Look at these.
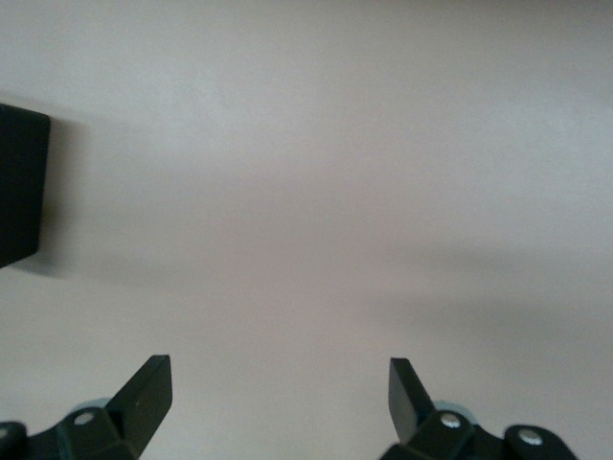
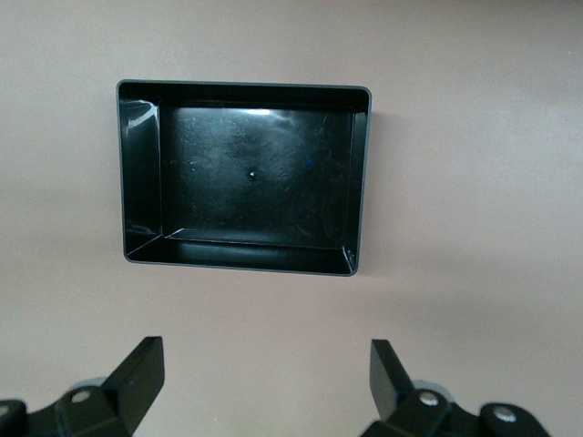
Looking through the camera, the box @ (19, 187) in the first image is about 52 centimeters away.
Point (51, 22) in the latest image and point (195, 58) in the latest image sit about 23 centimeters from each other.
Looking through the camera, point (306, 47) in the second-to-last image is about 50 centimeters away.
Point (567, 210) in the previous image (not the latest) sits 51 centimeters from the camera.
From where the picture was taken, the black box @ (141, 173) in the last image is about 52 centimeters away.
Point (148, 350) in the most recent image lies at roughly 14 centimeters from the camera.
